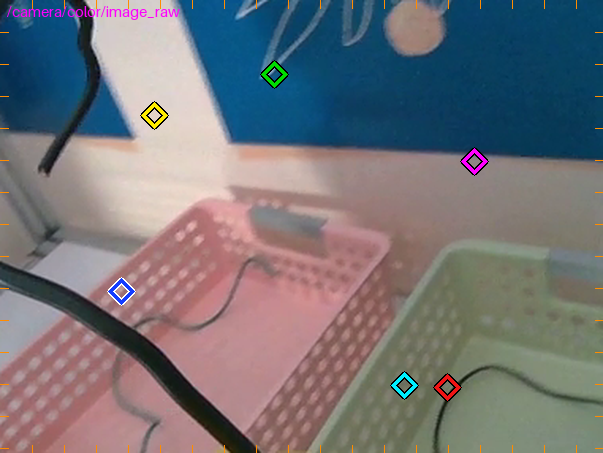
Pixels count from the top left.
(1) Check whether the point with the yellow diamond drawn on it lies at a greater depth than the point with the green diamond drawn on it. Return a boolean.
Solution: True
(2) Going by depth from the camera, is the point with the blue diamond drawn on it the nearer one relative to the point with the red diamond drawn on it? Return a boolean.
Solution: False
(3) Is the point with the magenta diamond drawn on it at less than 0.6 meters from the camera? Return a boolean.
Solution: True
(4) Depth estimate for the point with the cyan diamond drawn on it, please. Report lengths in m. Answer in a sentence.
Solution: The distance from the camera to the point with the cyan diamond drawn on it is 0.381 meters.
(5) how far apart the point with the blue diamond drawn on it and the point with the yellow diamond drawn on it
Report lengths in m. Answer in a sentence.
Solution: As the crow flies, the point with the blue diamond drawn on it to the point with the yellow diamond drawn on it is 0.169 meters.
